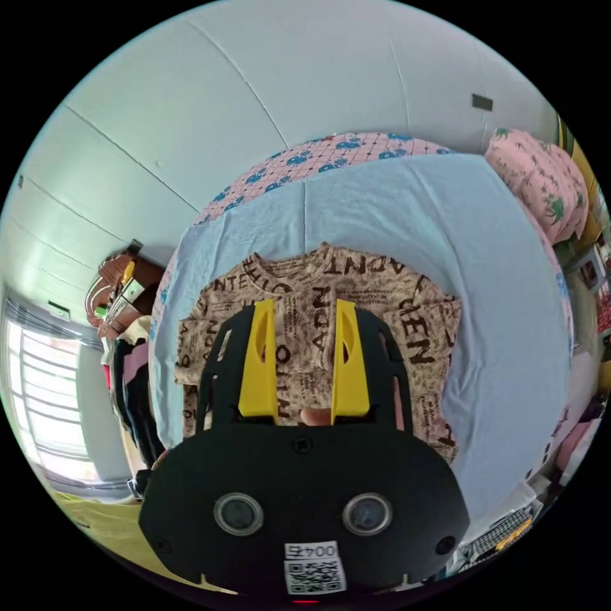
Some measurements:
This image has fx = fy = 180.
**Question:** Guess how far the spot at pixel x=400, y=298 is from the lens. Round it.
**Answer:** 25 centimeters

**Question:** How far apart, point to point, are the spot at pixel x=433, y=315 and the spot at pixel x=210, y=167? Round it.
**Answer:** 96 centimeters

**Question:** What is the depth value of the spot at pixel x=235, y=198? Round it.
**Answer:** 58 centimeters

